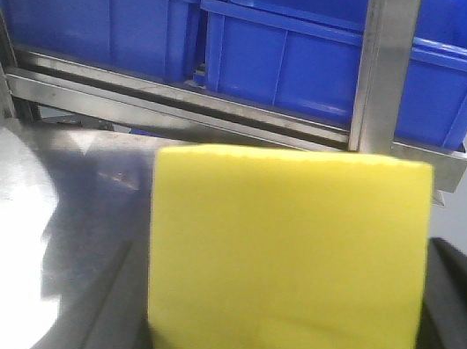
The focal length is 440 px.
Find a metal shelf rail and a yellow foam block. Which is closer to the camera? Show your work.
Metal shelf rail: at (187, 112), depth ≈ 70.7 cm
Yellow foam block: at (288, 253), depth ≈ 8.4 cm
Compare the depths: 8.4 < 70.7
Closer to the camera: yellow foam block
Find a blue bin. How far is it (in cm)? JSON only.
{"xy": [116, 10], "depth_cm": 71.8}
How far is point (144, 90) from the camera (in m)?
0.72
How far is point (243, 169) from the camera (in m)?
0.08
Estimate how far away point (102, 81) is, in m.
0.72
